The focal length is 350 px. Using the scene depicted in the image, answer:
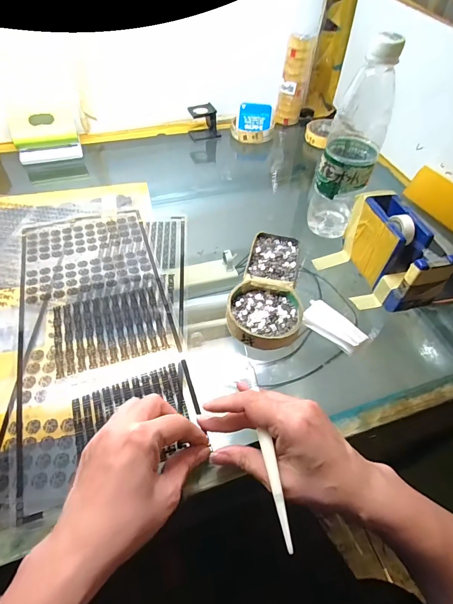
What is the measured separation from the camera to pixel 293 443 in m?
0.255

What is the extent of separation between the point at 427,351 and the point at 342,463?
41.8cm

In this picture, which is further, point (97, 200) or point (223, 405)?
point (97, 200)

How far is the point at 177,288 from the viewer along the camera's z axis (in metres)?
0.414

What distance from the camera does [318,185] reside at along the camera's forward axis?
0.449 metres

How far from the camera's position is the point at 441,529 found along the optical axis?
0.820ft

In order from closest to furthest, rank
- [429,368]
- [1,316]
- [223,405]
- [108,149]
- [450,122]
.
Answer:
[223,405] → [1,316] → [450,122] → [429,368] → [108,149]

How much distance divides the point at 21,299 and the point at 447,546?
45.0 centimetres

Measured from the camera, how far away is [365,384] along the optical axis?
0.683 m

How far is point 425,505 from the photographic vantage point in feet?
0.858

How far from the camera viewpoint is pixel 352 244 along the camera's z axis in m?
0.455

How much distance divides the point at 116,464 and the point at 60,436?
0.105 metres

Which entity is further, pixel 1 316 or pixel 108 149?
pixel 108 149

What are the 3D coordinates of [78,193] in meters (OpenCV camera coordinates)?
(-0.225, -0.166, 0.534)

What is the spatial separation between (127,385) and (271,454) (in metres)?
0.148

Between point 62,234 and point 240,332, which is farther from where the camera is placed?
point 62,234

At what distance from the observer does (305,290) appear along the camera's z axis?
68.6 centimetres

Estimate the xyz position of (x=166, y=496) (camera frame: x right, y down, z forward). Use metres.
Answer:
(-0.041, 0.131, 0.237)

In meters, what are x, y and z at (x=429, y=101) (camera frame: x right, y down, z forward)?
(0.315, -0.311, 0.544)

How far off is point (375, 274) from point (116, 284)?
1.020 feet

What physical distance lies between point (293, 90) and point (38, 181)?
51.3cm

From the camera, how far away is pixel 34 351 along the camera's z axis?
0.349m

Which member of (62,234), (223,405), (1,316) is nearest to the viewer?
(223,405)
